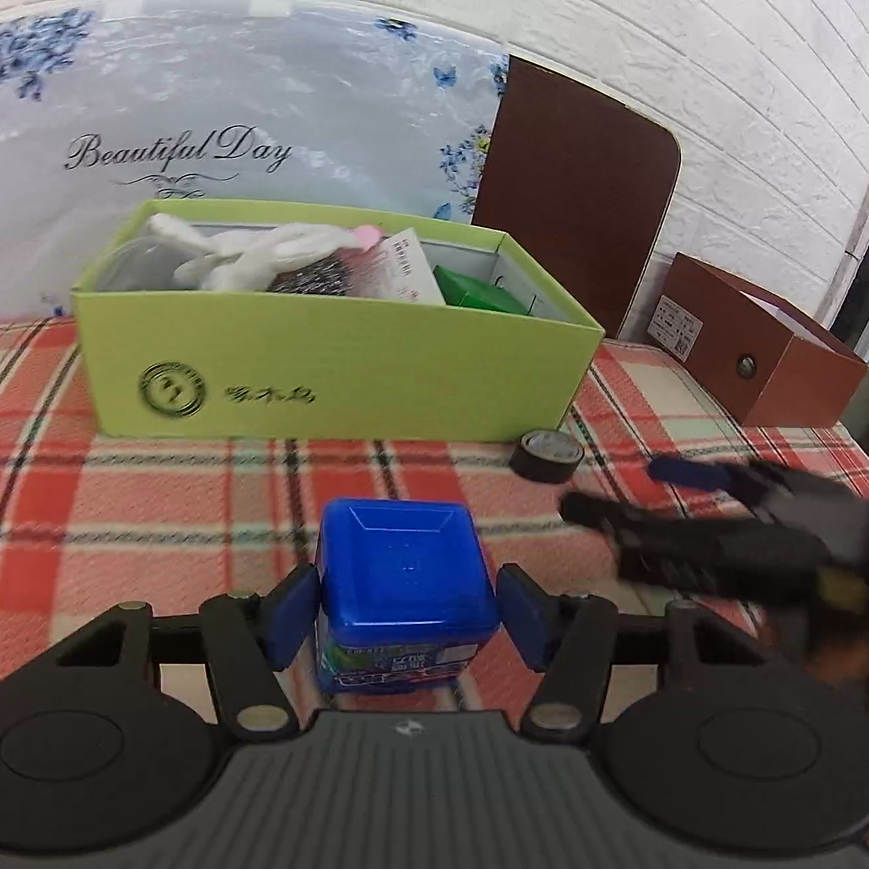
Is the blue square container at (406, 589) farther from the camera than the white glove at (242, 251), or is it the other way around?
white glove
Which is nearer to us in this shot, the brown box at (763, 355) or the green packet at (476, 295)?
green packet
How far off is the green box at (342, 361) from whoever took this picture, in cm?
23.9
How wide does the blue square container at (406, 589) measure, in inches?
1.9
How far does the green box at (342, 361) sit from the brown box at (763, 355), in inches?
15.6
